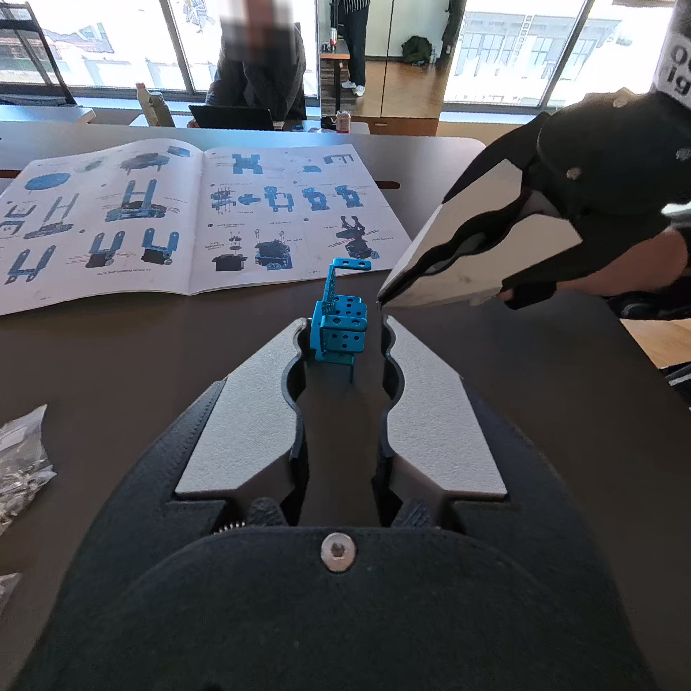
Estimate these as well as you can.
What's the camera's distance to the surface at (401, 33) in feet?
Approximately 9.5 ft.
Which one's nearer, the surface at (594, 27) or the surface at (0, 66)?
The surface at (0, 66).
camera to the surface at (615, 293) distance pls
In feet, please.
Approximately 0.7 ft.
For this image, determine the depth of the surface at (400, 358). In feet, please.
Approximately 0.3 ft.
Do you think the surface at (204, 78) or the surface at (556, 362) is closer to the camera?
The surface at (556, 362).
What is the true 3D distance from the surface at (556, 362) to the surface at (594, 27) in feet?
Approximately 13.2 ft.
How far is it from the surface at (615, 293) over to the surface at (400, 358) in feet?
Approximately 0.7 ft.
